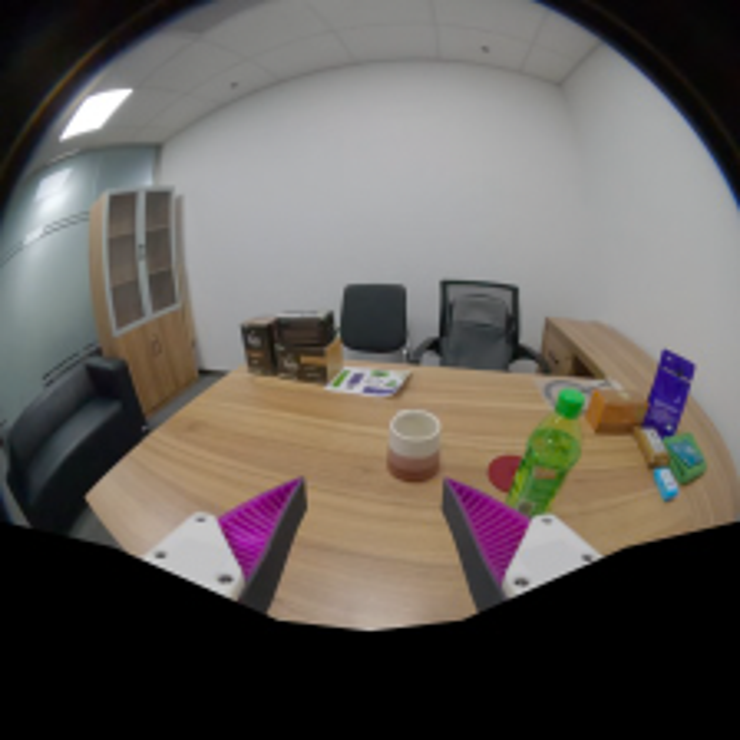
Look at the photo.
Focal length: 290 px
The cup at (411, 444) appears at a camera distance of 15.0 inches.
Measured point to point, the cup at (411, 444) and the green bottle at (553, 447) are 7.7 inches apart.
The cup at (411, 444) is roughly 2.6 inches across.
